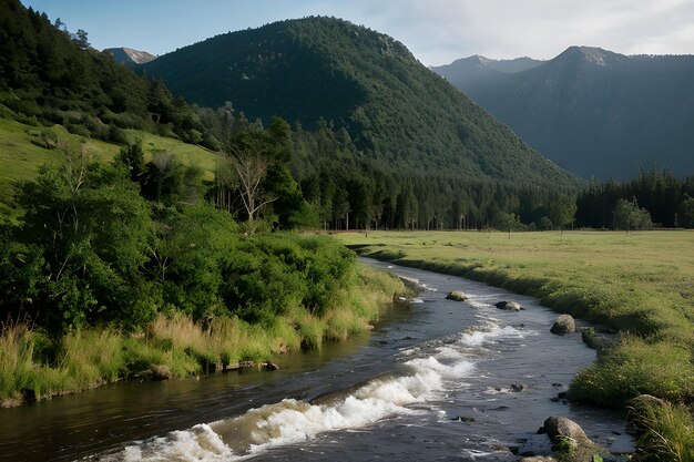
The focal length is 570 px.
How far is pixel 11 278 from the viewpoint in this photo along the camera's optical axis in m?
17.9

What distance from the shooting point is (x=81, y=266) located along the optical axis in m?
19.7

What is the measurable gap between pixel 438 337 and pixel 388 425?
47.5ft

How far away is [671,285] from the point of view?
45.1 meters

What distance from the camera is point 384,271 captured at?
54.2m

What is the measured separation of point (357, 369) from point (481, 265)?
49.8 meters

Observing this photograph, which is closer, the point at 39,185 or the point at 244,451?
the point at 244,451

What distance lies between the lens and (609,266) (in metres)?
60.4

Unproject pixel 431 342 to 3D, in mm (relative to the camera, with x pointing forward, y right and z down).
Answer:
(29531, 4427, 5845)

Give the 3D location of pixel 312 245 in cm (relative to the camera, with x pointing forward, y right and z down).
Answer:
(3325, -205, 85)

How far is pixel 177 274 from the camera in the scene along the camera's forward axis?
23.4 m

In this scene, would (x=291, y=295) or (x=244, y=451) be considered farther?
(x=291, y=295)

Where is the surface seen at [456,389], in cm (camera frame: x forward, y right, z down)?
(2144, 414, 601)

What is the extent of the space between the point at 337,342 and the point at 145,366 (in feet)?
36.5

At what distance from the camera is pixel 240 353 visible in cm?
2325

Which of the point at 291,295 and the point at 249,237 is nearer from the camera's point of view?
the point at 291,295

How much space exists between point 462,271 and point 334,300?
136ft

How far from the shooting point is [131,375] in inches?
804

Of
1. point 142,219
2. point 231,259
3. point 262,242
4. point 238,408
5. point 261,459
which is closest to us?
point 261,459

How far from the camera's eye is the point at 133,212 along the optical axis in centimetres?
2027

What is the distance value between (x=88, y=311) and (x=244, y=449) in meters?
8.96

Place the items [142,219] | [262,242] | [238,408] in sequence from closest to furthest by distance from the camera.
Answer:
1. [238,408]
2. [142,219]
3. [262,242]

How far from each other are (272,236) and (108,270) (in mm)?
16175
